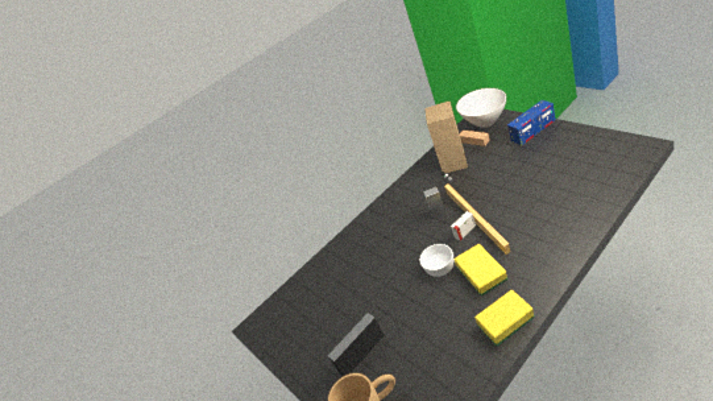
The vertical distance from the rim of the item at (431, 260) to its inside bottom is 2.4 centimeters.
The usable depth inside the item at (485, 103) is 6.2 centimeters.
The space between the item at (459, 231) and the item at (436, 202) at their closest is 6.9 centimeters.
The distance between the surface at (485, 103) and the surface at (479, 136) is 15.3 centimeters.
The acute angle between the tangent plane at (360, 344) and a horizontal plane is 89°.
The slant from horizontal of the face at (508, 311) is 0°.
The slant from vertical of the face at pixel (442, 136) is 0°.
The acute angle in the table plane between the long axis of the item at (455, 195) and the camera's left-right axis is 70°.
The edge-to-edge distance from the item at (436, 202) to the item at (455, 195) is 3.3 centimeters.
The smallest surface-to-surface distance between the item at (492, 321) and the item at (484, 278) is 4.2 centimeters.
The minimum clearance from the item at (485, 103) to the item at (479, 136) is 2.6 centimeters.
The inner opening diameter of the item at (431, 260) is 6.7 centimeters.
